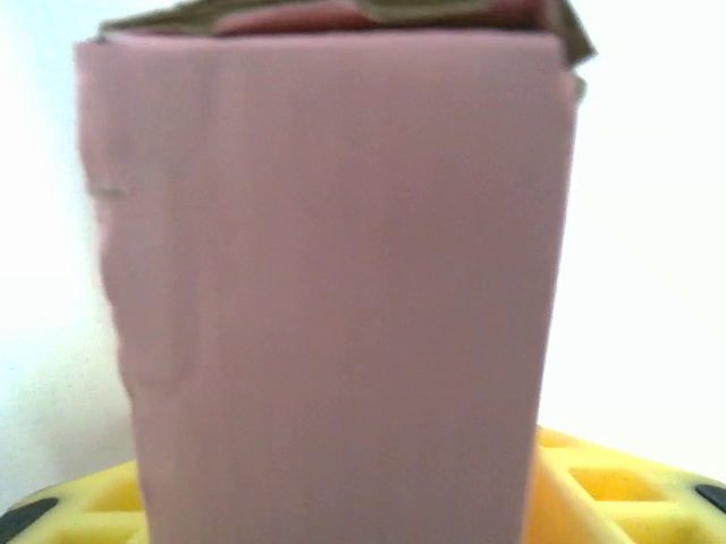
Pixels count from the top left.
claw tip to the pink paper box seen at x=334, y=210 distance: 61 millimeters
